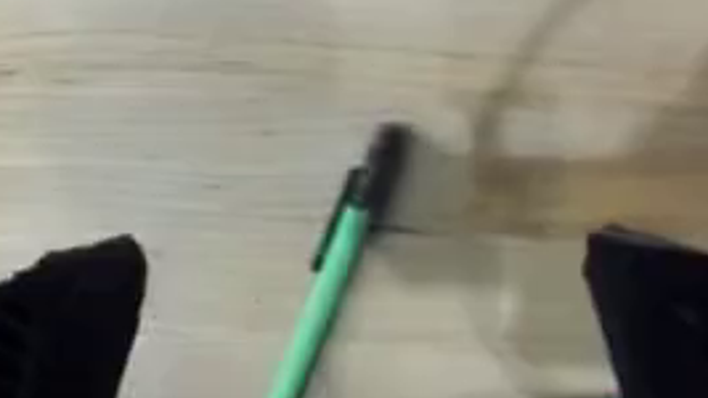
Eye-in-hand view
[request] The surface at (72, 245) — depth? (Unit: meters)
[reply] about 0.412 m
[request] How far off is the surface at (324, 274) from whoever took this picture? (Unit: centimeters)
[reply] about 36.7 cm
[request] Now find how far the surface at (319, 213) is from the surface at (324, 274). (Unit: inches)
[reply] about 1.0 in
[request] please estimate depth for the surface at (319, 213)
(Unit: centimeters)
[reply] about 37.5 cm
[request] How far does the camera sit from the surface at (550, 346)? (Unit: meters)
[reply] about 0.353 m
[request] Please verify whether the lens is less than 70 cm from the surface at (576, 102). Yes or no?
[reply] yes
